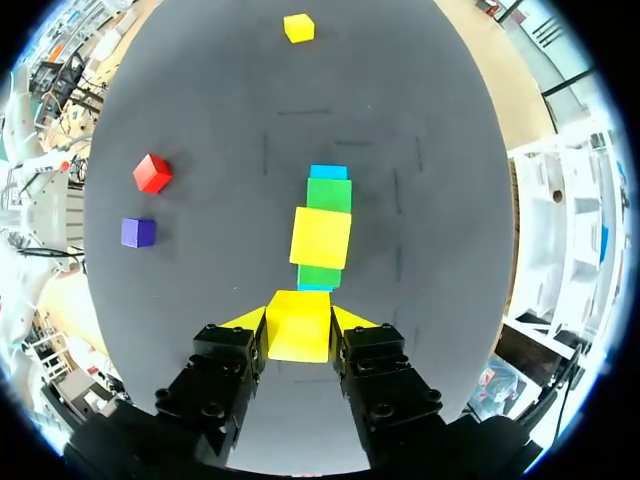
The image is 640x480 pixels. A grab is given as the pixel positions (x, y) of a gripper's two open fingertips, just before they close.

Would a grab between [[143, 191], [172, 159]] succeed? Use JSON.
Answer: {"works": true}

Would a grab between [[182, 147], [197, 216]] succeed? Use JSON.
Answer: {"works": false, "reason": "misses"}

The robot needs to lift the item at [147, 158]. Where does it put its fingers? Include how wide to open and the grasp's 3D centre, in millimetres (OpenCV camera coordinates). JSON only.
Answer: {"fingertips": [[138, 196], [177, 150]], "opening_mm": 75, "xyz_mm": [-171, -67, 189]}

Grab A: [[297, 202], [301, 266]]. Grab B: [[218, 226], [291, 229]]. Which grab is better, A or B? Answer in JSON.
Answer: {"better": "A", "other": "finger_hits_object"}

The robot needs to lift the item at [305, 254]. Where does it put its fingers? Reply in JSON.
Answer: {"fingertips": [[279, 232], [357, 237]]}

